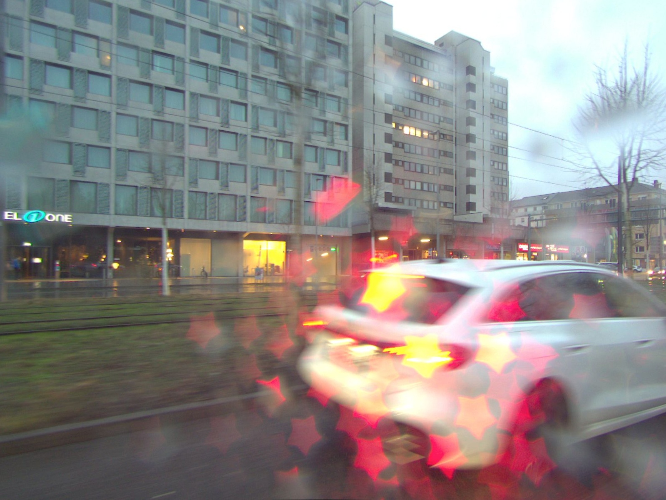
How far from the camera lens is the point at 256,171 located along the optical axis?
39284 mm

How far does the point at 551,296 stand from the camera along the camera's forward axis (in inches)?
119

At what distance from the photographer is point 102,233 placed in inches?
1343

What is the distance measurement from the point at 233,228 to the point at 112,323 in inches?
1301

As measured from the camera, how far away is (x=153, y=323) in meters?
7.74

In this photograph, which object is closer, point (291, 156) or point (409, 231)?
point (291, 156)

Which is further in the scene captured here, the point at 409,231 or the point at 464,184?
the point at 464,184

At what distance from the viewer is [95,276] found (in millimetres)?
32123

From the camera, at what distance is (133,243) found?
116 feet

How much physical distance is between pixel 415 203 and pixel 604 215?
88.8ft

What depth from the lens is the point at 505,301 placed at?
2807 mm

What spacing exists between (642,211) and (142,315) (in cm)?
4222

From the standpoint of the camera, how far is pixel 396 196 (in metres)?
64.3

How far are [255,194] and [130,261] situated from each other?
1260 cm

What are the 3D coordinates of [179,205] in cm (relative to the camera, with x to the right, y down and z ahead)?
(-1337, -373, 3537)

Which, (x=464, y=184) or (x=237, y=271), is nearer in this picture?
(x=237, y=271)

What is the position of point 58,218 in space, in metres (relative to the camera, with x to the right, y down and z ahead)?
(-20.82, -2.25, 30.57)

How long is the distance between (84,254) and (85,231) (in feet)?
5.91

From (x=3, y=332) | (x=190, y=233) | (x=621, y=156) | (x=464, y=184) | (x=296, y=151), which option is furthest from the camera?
(x=464, y=184)

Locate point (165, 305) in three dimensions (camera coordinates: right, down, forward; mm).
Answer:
(-4341, 1380, 10519)

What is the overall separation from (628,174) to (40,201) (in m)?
35.7

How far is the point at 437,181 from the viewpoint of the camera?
68.8 metres

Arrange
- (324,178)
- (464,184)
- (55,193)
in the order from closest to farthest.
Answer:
(55,193), (324,178), (464,184)
